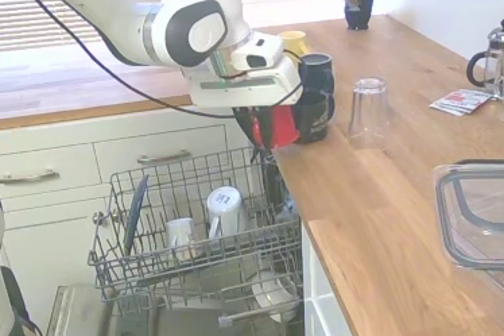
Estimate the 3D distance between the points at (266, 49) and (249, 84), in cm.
7.7
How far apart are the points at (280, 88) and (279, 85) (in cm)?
0.5
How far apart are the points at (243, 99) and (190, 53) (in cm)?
18.1
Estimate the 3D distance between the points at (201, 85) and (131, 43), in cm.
17.3
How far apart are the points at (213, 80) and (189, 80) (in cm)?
4.6
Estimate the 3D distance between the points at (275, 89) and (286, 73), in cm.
4.1
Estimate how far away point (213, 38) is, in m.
0.757
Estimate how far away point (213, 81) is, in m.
0.897
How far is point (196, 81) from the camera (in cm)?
90.6
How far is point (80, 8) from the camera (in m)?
0.733
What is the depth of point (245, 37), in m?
0.827
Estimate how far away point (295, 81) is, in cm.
85.3
